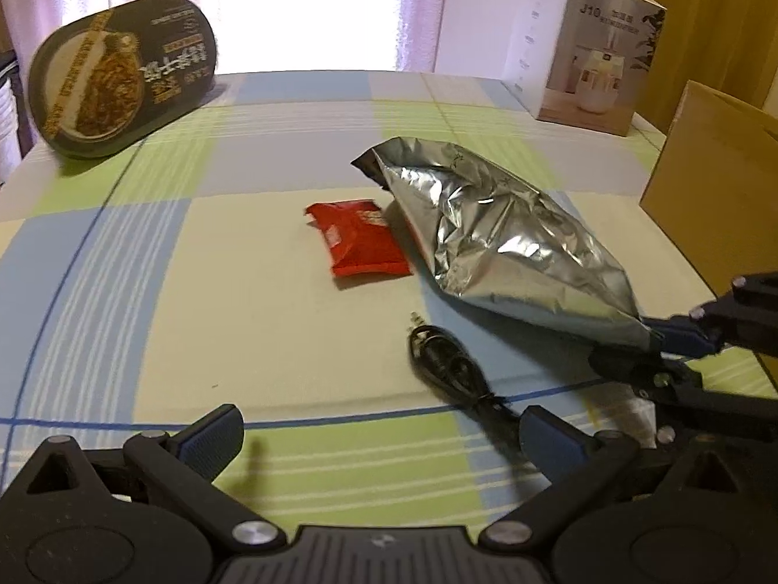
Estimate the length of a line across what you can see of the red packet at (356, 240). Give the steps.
True span ≈ 3.6 cm
Endpoints: (329, 252), (388, 227)
Apparent span = sqrt((388 - 329)^2 + (252 - 227)^2) = 64 px
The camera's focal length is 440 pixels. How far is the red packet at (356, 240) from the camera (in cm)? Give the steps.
Depth = focal length * true span / apparent span = 440 * 3.6 / 64 = 24.8 cm
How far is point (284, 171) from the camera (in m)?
0.307
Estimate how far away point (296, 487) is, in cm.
15.8
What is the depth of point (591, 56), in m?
0.376
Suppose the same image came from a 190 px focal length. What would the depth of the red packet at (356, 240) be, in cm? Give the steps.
Depth = focal length * true span / apparent span = 190 * 3.6 / 64 = 10.7 cm
